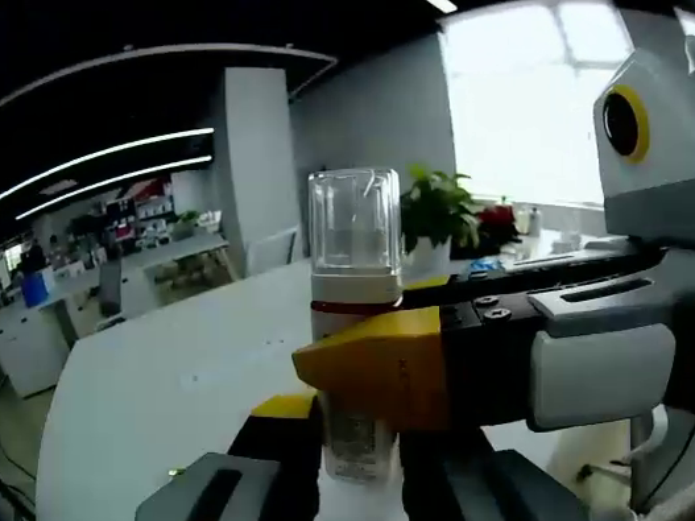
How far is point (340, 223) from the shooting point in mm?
93

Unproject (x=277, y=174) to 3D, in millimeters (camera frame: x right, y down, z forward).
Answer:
(-724, -892, 2751)

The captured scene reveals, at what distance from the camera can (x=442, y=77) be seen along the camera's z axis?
196.1cm

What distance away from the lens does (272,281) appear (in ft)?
3.512

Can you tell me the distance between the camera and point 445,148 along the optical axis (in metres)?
2.169

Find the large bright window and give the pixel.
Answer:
[547, 92]

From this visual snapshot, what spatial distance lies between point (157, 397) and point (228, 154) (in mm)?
2481

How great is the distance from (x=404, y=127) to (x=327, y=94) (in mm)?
1191

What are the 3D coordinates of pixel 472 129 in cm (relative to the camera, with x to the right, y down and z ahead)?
(102.1, -108.2, 195.5)

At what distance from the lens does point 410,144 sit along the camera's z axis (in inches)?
94.22

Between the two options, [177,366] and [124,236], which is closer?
[177,366]

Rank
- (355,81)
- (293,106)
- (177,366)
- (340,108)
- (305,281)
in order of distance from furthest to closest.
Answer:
1. (293,106)
2. (340,108)
3. (355,81)
4. (305,281)
5. (177,366)

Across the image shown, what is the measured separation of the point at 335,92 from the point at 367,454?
3428 mm

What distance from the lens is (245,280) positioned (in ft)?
3.702

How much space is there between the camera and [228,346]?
2.065 feet

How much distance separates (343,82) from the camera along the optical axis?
2.716 metres

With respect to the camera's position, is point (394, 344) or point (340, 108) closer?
point (394, 344)

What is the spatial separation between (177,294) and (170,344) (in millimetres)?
3159
